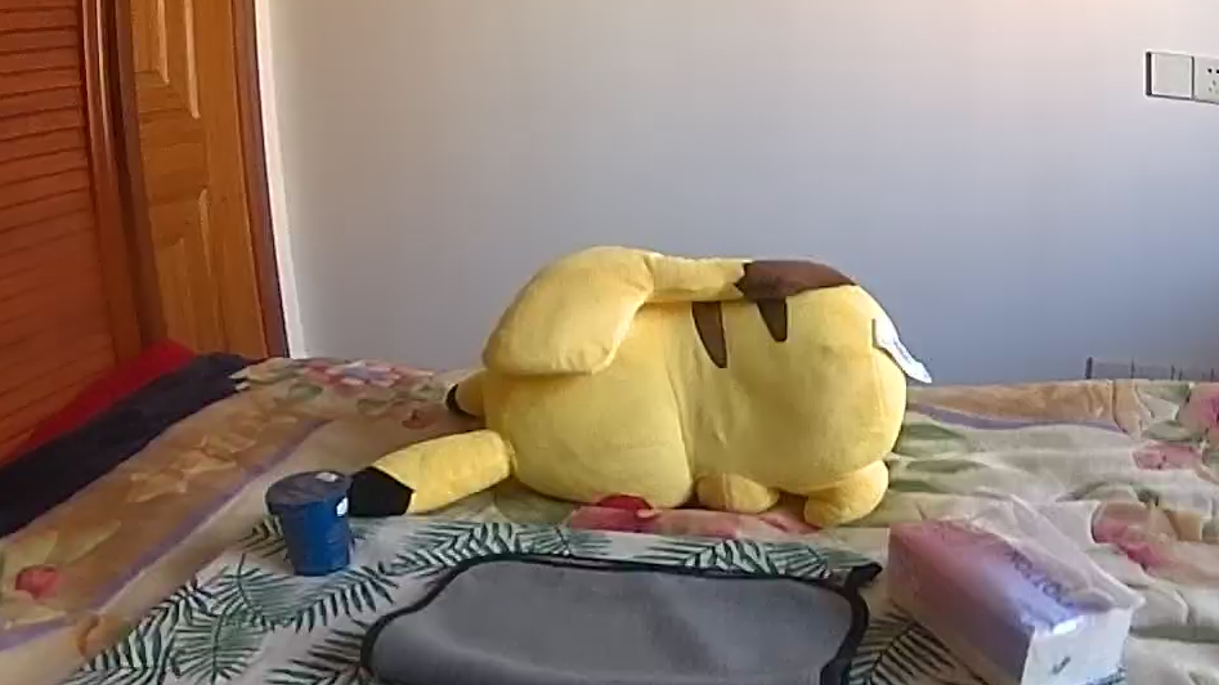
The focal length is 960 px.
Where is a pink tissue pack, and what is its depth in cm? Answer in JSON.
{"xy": [999, 587], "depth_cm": 54.7}
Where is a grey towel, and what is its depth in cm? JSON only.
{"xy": [563, 639], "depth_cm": 60.0}
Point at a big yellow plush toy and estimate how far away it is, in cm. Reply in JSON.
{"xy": [727, 384], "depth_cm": 81.9}
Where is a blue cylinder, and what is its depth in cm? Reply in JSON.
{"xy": [305, 505], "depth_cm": 67.5}
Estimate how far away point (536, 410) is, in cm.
82.4
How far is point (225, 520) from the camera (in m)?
0.795
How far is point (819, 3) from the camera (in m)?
1.595
